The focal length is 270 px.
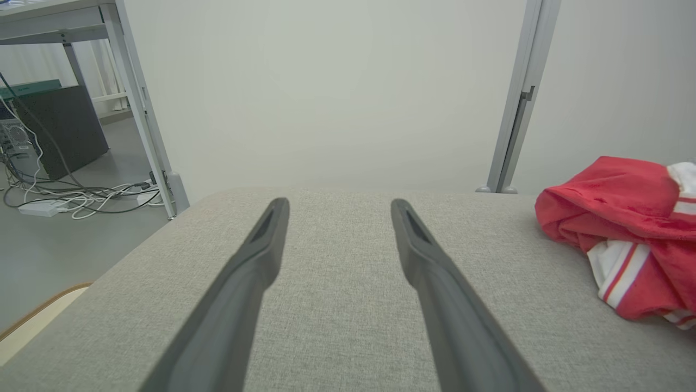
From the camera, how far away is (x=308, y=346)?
209 millimetres

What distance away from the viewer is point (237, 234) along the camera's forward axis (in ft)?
1.13

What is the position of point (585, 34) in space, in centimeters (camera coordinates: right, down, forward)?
(50.5, -33.2, 53.6)

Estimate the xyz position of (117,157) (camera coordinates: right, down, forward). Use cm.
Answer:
(-152.3, -21.9, 169.9)

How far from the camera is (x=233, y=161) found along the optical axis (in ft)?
2.65

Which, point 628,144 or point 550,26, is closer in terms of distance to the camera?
point 550,26

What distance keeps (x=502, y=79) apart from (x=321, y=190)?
492 millimetres

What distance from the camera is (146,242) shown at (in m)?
0.36

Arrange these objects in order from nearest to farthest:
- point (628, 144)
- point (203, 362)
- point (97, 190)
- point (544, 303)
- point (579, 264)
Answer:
point (203, 362) < point (544, 303) < point (579, 264) < point (628, 144) < point (97, 190)

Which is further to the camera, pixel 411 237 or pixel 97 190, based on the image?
pixel 97 190

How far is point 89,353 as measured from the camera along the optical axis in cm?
20.5

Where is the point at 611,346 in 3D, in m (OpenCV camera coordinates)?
(0.208, 0.123, 0.197)

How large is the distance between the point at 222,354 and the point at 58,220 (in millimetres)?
1600

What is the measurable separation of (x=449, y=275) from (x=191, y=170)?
94.8cm

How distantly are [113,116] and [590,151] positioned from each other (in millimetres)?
3650

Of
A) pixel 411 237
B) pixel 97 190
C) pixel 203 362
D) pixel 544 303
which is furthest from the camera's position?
pixel 97 190

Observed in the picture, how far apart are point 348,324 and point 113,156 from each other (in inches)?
85.60

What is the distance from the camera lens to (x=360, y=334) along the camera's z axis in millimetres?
217

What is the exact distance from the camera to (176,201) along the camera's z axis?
0.91 meters

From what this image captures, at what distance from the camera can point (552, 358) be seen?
0.635 feet

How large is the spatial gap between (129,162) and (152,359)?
6.115ft

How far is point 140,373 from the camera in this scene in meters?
0.19

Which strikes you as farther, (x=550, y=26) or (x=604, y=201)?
(x=550, y=26)
